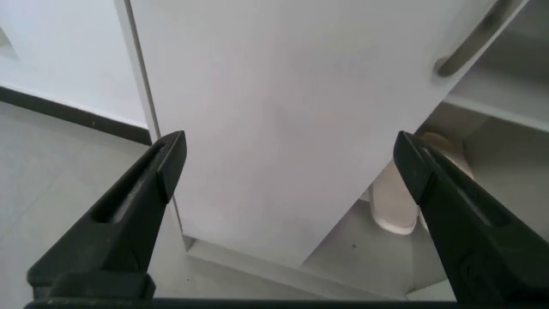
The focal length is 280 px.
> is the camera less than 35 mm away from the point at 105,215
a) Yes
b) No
b
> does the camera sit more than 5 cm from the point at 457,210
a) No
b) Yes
b
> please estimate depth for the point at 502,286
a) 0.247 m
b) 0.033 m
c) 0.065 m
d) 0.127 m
c
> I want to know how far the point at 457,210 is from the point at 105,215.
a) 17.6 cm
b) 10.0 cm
b
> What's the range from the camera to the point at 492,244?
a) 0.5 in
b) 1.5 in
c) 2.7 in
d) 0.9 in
c
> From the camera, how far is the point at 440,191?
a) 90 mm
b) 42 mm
a
